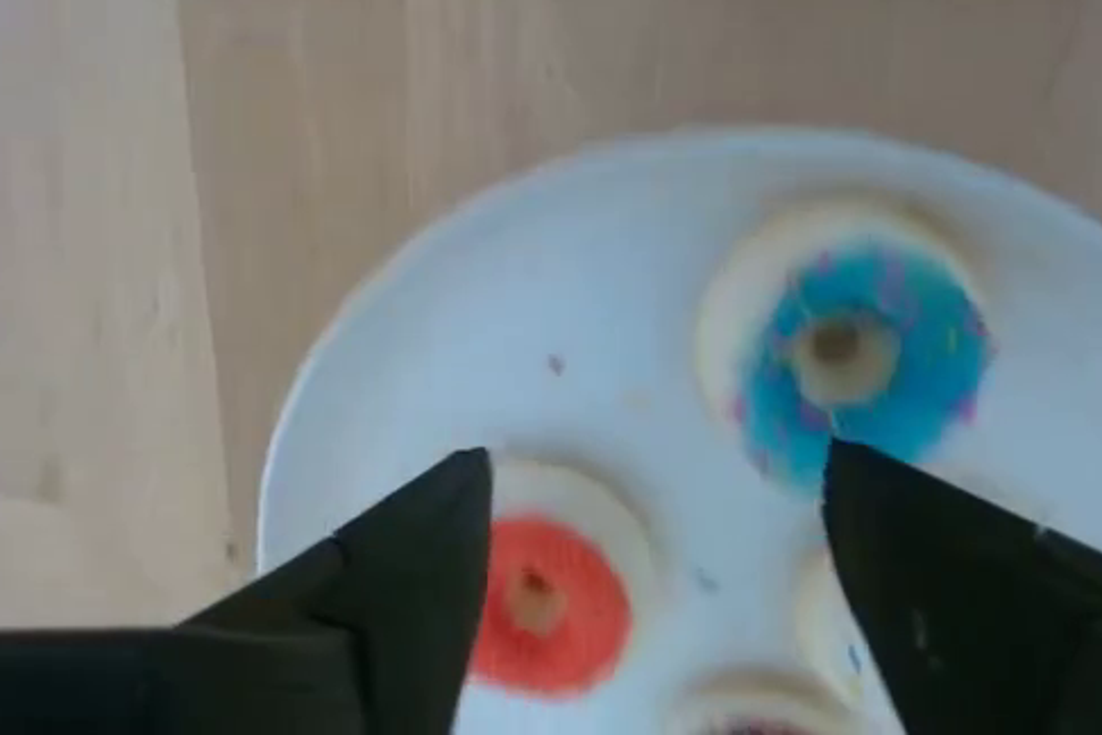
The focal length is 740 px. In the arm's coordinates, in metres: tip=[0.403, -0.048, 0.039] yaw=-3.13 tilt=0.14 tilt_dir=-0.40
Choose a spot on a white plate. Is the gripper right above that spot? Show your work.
White plate: pixel (531, 307)
Going straight down, the gripper lands at: (661, 367)
Gap right in the picture ≈ -0.026 m
Gap up in the picture ≈ 0.012 m
Picture right, in the arm's axes = (cos(yaw), sin(yaw)) = (cos(-3.13), sin(-3.13)) = (-1.000, -0.012)
Picture up, in the arm's axes = (-sin(yaw), cos(yaw)) = (0.012, -1.000)
Move = gap right * picture right + gap up * picture up = -0.026 * (-1.000, -0.012) + 0.012 * (0.012, -1.000) = (0.026, -0.012) m
Goal = tip + move = (0.403, -0.048) + (0.026, -0.012) = (0.429, -0.060) m
Length of the move = sqrt(0.026^2 + (-0.012)^2) = 0.029 m
Lined up (within 0.02 m)? 0.029 >= 0.02, so no
